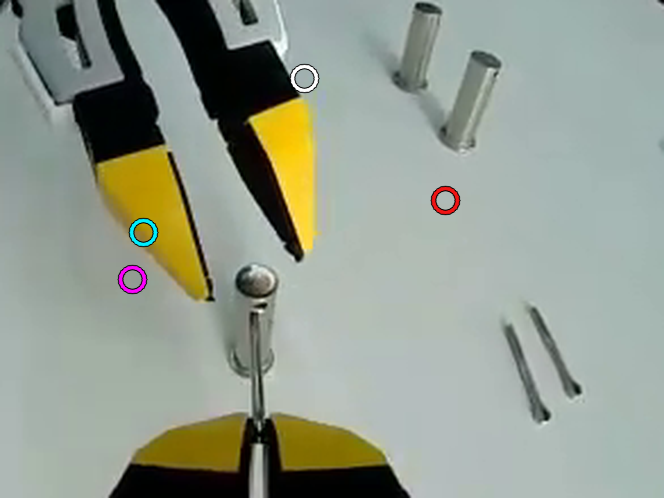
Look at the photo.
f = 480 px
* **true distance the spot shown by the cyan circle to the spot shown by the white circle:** 23.9 cm
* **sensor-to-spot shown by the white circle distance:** 32.9 cm
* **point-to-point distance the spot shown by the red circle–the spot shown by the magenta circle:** 17.6 cm
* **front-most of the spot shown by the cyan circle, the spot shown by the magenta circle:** the spot shown by the cyan circle
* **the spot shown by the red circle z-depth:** 27.4 cm
